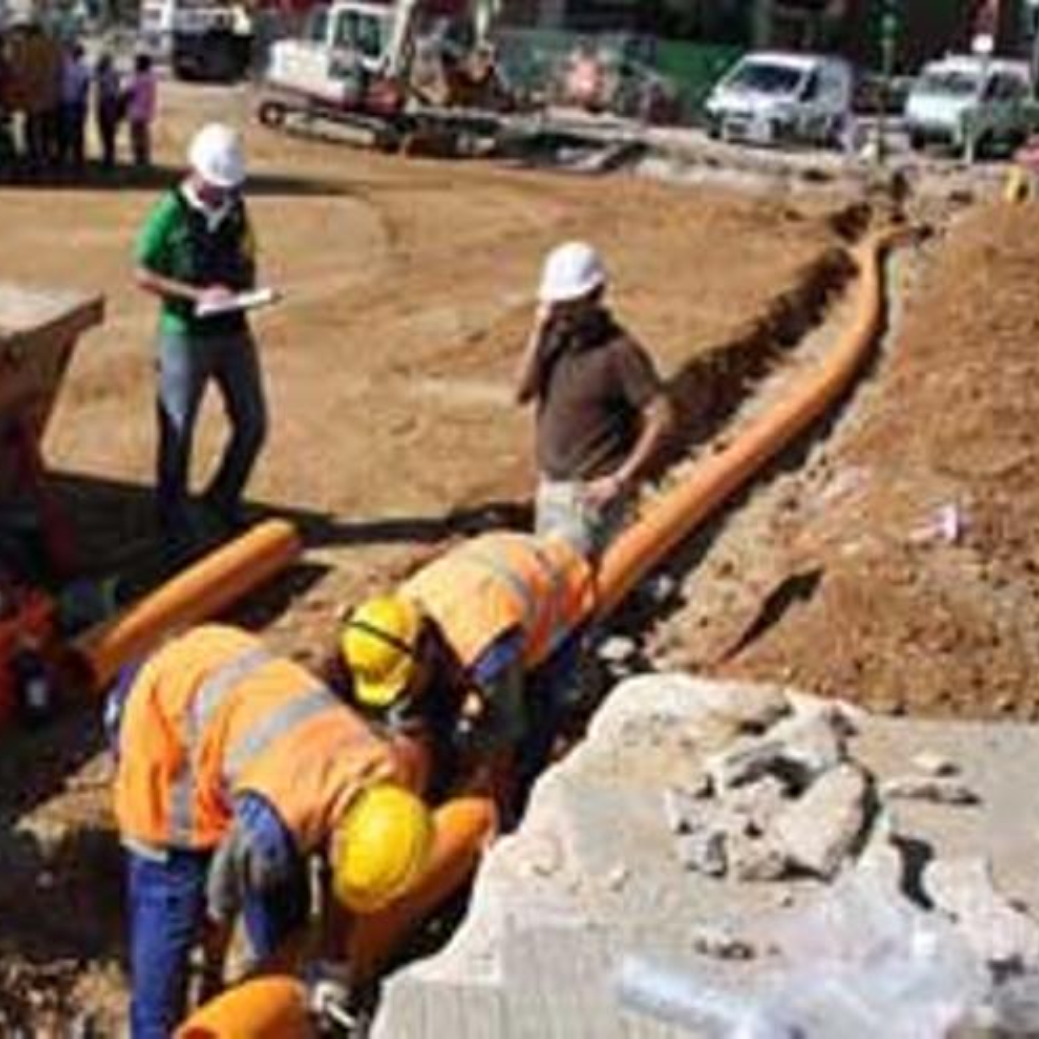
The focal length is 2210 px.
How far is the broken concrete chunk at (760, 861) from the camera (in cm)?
484.0
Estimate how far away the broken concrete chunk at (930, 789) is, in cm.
530.9
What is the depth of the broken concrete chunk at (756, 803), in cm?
512.3
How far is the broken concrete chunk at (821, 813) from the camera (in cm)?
494.9
